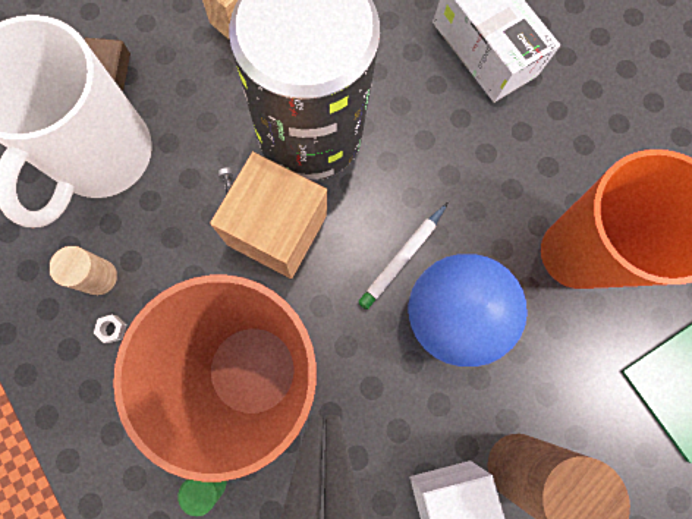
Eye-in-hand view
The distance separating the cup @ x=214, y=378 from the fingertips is 157 millimetres.
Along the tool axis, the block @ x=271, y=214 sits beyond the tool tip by 117 millimetres.
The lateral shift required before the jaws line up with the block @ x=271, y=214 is 31 millimetres left.
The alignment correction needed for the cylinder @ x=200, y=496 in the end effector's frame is 71 millimetres left and 74 millimetres down.
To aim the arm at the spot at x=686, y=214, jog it 201 millimetres right and 84 millimetres up.
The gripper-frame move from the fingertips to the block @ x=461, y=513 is 73 millimetres right, 78 millimetres down and 89 millimetres forward.
